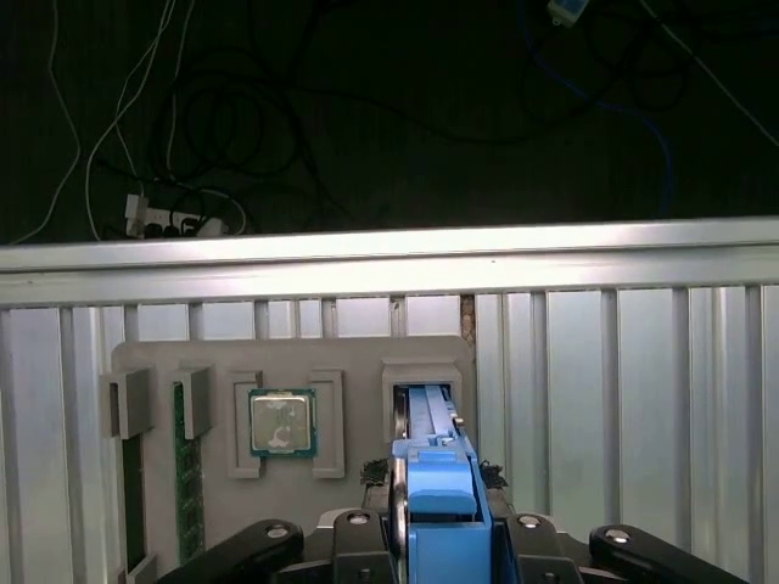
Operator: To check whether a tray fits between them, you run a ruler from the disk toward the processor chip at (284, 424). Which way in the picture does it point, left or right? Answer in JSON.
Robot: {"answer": "left"}
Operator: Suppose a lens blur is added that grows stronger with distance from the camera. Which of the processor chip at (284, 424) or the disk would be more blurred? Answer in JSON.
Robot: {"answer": "the processor chip"}
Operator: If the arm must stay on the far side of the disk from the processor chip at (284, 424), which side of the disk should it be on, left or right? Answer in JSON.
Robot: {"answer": "right"}
